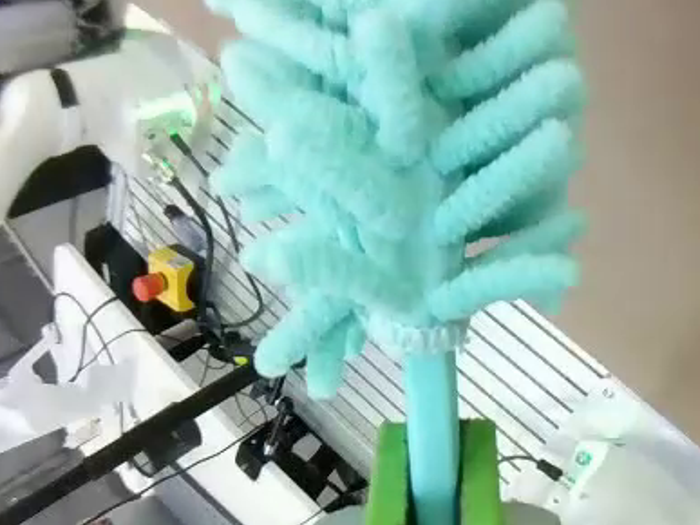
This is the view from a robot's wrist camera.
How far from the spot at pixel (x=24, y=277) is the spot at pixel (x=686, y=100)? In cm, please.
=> about 397.4 centimetres
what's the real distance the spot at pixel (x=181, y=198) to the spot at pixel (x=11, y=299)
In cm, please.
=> about 323.7 centimetres
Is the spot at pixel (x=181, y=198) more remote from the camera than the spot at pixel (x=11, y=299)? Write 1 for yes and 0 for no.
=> 0
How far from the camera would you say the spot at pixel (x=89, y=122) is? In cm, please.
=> about 77.2 centimetres
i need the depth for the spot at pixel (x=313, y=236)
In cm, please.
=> about 10.8 centimetres
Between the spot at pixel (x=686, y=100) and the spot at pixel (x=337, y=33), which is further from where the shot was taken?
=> the spot at pixel (x=686, y=100)
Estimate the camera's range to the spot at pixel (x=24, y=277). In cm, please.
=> about 366.7 centimetres
